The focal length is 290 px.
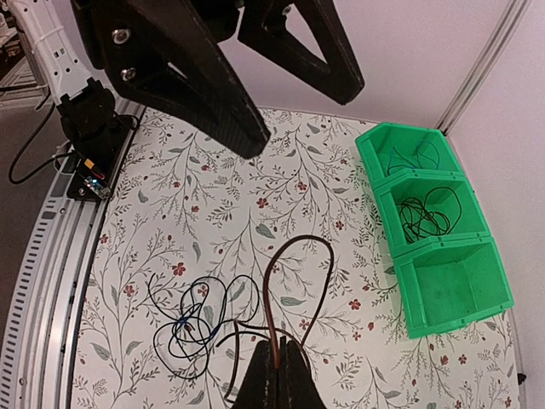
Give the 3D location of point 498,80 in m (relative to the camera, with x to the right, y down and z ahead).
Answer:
(0.497, -0.269, 0.468)

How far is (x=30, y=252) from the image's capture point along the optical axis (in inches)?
13.50

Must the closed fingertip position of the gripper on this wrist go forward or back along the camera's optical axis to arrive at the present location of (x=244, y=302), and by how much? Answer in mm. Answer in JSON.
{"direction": "forward", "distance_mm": 272}

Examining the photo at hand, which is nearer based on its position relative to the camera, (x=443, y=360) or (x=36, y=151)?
(x=443, y=360)

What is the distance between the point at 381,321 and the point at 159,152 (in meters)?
0.45

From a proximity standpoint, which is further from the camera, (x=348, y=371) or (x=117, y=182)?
(x=117, y=182)

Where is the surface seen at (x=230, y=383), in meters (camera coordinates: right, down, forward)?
(-0.052, 0.220, 0.303)

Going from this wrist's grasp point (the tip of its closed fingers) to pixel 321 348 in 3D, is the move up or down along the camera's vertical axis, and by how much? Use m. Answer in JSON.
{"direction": "down", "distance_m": 0.137}

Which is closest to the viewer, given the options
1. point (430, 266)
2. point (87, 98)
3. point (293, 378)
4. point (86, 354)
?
point (293, 378)

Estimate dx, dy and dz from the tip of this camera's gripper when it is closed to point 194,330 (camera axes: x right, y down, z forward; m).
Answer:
(-0.101, 0.110, 0.242)

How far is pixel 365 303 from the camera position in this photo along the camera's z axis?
38.3cm

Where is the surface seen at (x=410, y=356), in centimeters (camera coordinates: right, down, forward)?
(19.5, 22.0, 34.3)

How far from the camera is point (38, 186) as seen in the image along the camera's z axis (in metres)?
0.41

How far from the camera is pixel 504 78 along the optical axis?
1.471 feet

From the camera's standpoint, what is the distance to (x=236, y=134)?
0.09m

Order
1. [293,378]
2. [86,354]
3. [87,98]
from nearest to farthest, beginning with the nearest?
[293,378]
[86,354]
[87,98]

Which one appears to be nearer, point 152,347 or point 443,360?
point 152,347

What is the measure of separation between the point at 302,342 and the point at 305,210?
0.669 feet

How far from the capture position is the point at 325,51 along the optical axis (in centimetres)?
10.0

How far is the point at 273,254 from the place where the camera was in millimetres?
409

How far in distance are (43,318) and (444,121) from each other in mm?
931

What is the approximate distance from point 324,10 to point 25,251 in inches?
19.96

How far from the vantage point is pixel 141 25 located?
68 millimetres

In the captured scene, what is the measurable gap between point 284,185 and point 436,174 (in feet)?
0.85

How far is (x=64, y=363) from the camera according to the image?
274 mm

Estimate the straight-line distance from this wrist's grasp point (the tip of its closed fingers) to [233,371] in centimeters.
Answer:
27.3

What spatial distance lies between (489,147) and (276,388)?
682mm
